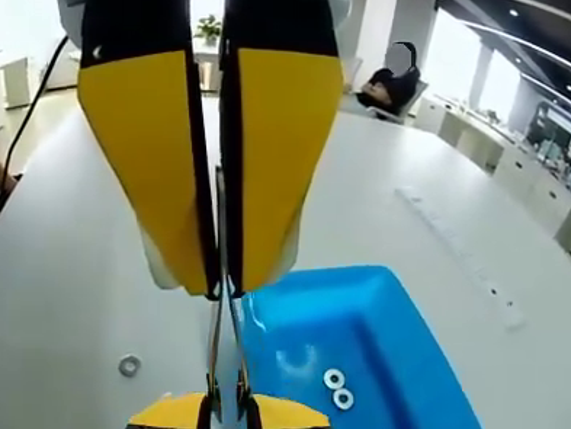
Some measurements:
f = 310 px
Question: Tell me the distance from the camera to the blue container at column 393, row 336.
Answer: The camera is 211 millimeters from the blue container at column 393, row 336.

